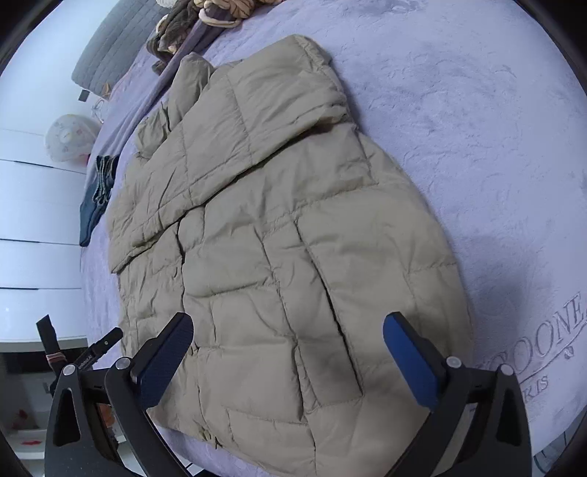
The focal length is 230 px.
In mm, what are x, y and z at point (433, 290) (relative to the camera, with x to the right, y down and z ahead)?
(89, 24, 116)

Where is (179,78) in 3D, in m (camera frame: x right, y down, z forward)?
(-0.172, -0.278, 0.253)

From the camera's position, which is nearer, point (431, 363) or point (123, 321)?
point (431, 363)

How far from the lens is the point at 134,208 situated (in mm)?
346

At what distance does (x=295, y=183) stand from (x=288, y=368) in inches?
5.72

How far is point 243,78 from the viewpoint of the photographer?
20.3 cm

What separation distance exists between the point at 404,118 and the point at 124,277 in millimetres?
507

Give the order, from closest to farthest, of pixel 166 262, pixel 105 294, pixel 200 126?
1. pixel 200 126
2. pixel 166 262
3. pixel 105 294

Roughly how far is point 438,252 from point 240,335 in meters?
0.17

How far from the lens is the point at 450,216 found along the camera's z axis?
0.439 feet

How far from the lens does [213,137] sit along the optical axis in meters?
0.22

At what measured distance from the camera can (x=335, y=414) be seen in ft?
0.43

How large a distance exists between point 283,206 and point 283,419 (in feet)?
0.60

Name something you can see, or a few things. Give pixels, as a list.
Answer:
- grey headboard [110,48]

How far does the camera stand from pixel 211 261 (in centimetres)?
22.4

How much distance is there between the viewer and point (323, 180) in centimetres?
16.4

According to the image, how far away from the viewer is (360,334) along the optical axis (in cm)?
13.7

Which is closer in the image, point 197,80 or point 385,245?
point 385,245
